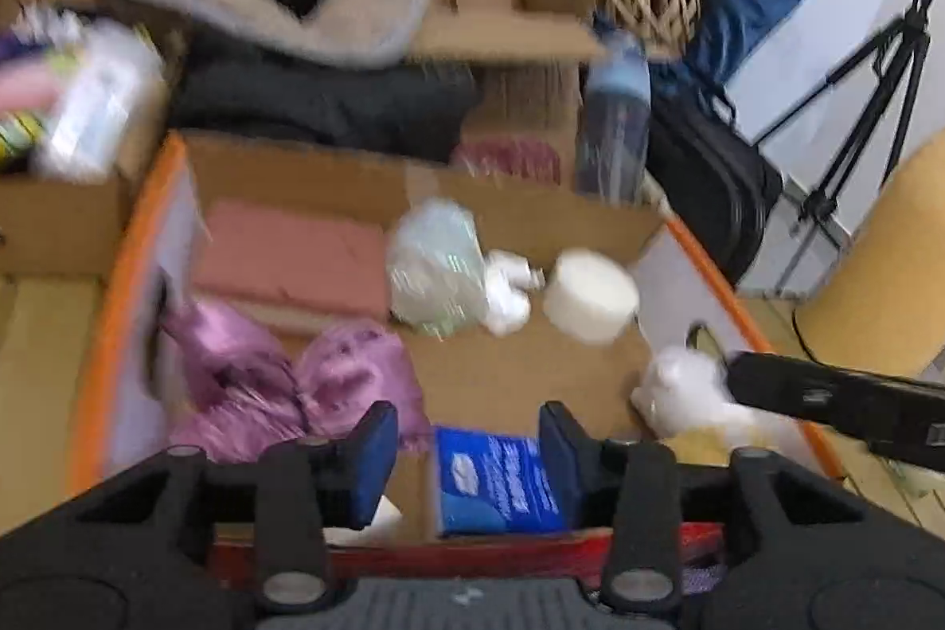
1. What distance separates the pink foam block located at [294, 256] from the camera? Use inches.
11.8 inches.
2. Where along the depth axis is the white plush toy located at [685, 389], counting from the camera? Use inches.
11.7 inches.
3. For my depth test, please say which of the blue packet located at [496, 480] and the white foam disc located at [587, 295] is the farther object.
The white foam disc.
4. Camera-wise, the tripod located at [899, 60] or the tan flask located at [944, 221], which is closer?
The tan flask.
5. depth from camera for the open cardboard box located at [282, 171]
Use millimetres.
314 millimetres.
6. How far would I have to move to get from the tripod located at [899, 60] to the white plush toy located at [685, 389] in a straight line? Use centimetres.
87.9 centimetres.
